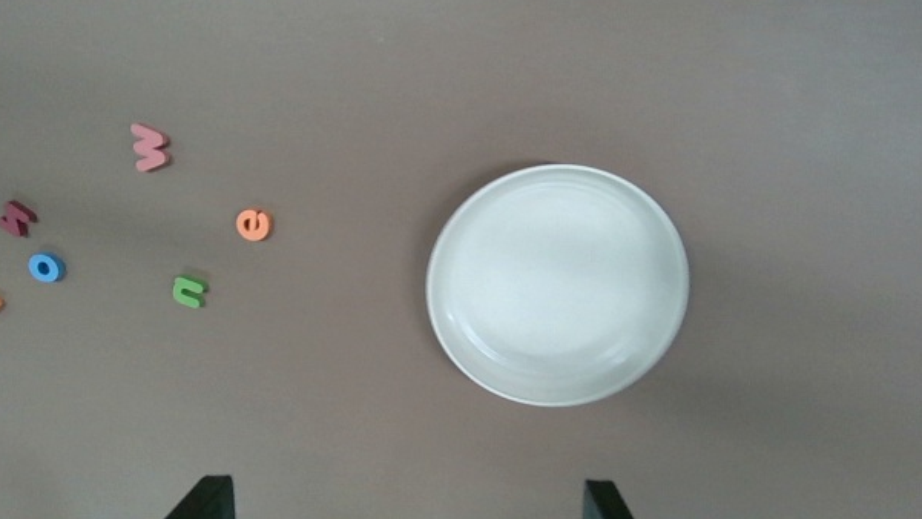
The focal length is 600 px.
gripper pushed 20 cm where it points... still short of the plate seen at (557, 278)? Return JSON.
Answer: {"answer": true}
For the plate, give the up-or-down offset from the gripper's boresight in the wrist image. Answer in centimeters. Return JSON. Positive means up.
Answer: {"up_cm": 2.2}
to reach the plate do the jaws go right? Return JSON.
Answer: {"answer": true}
